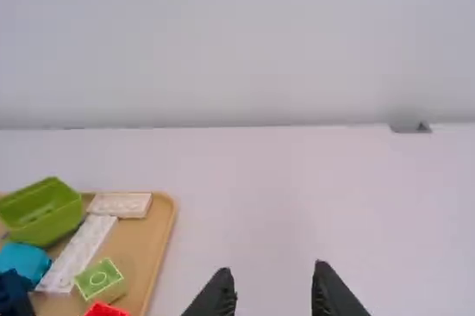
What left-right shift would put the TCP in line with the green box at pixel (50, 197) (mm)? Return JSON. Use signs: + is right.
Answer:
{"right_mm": -239}
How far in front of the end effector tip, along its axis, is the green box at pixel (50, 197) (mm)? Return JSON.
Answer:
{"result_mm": 235}
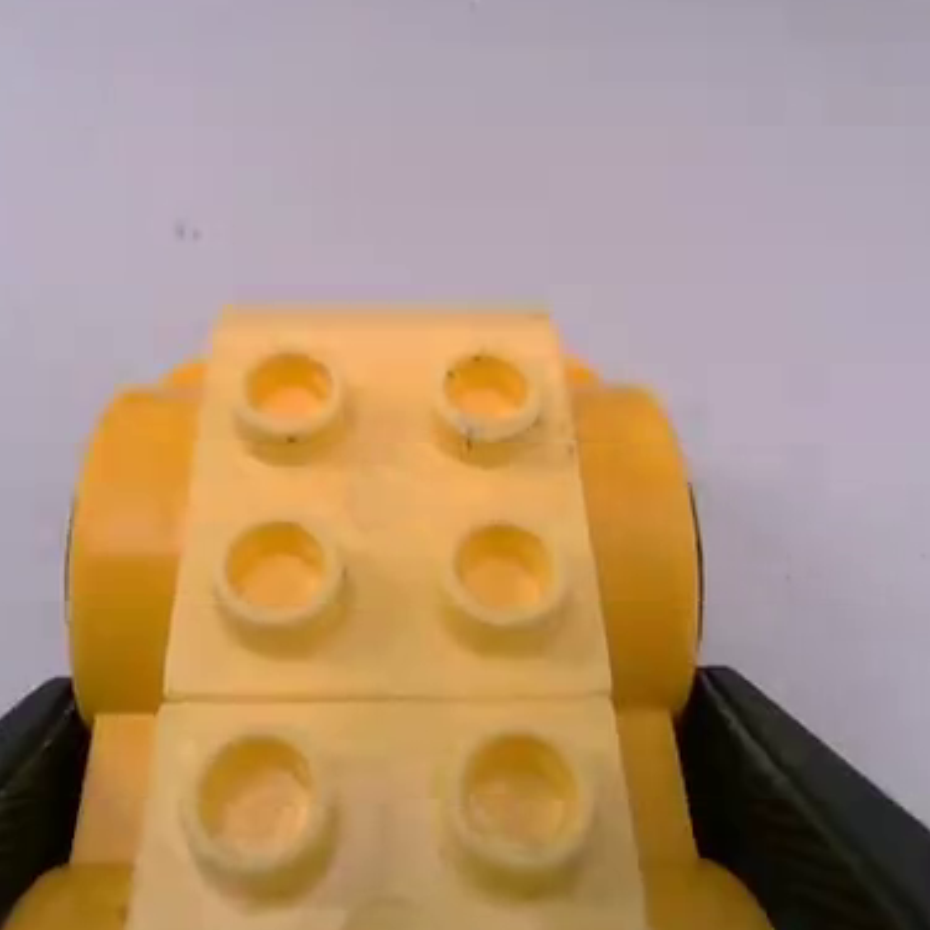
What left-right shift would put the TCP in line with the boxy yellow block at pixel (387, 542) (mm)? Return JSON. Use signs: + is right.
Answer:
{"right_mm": -1}
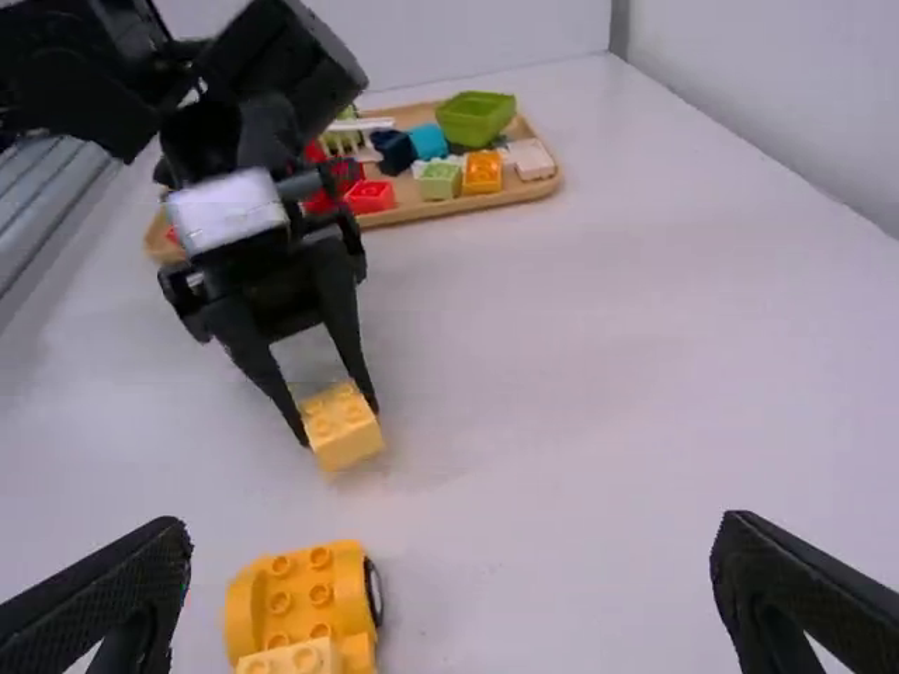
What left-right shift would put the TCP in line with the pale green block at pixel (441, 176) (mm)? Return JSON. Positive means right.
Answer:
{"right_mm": -11}
